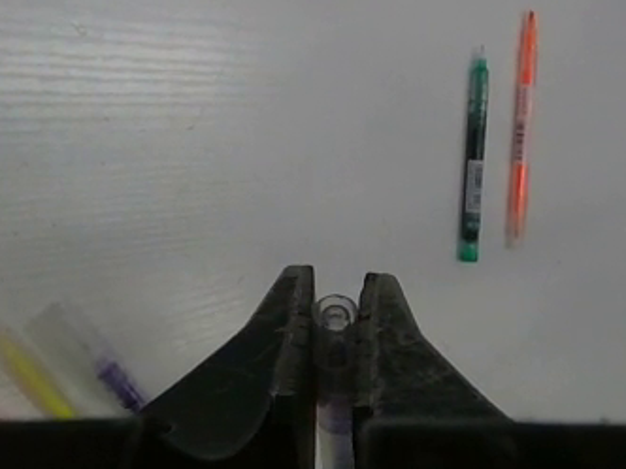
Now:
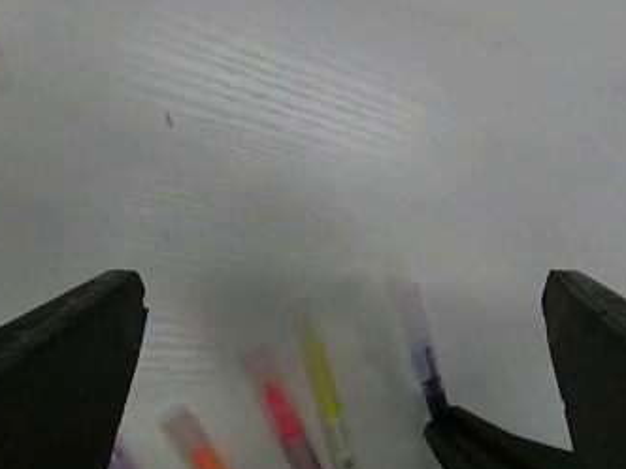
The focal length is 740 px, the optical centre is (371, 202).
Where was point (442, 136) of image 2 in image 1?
[101, 71]
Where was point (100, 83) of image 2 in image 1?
out of view
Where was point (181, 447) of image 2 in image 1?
out of view
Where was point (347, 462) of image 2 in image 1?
hidden
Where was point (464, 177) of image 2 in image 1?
[150, 111]
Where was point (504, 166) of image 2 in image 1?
[198, 85]
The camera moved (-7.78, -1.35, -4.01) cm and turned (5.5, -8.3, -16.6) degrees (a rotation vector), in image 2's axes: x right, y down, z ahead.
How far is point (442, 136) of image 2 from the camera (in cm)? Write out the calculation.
Match in image 1: (101, 71)
Lens distortion: small
With the camera's turn undone = (101, 71) rotated by (-5.5, 8.3, 16.6) degrees = (255, 93)
Disparity in x = 255 - 442 = -187 px
Pixels from centre = 255 - 371 = -116 px
Depth = (focal length * move right - pixels from centre * move ahead) / disparity = (740 * (-7.78) - (-116) * (-4.01)) / (-187) = (-5757.2 - 465.16) / (-187) = -6222.36 / (-187) = 33.3 cm
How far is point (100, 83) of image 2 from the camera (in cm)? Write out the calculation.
Match in image 1: out of view, so can't triangulate
Estimated depth ≈ 25.2 cm
